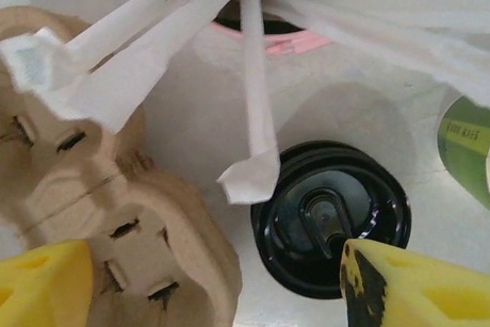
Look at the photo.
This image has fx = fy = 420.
With the photo rotated by one half turn, is the black lid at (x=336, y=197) to the right or left of the brown pulp cup carrier?
left

After the wrist spins the camera half a turn around its viewing axis, where would the black lid be relative to the brown pulp cup carrier: left or right?
left

